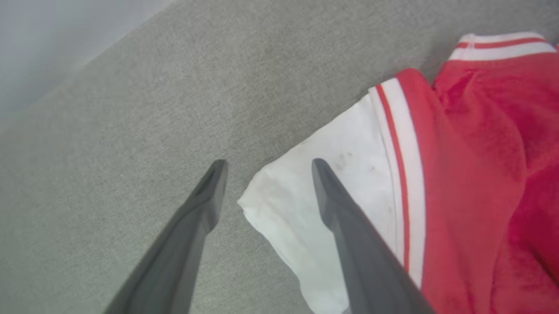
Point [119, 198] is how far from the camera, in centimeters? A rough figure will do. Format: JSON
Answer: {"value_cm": 17}
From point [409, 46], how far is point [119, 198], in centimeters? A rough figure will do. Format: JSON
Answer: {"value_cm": 25}
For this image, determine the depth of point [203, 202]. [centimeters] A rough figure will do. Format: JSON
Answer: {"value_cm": 8}
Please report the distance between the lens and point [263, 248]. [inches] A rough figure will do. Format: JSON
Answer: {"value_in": 6}
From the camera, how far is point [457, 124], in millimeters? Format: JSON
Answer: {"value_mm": 136}
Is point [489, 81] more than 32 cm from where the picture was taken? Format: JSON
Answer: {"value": false}
